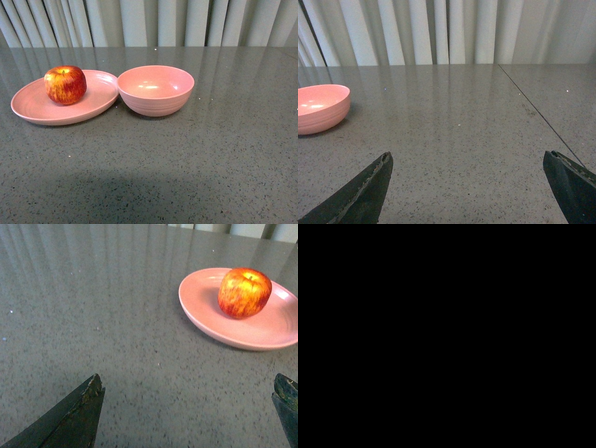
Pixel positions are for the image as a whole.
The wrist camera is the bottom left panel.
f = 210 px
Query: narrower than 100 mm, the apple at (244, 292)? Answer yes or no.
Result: yes
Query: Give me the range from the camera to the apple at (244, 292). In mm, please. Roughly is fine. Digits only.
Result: 270
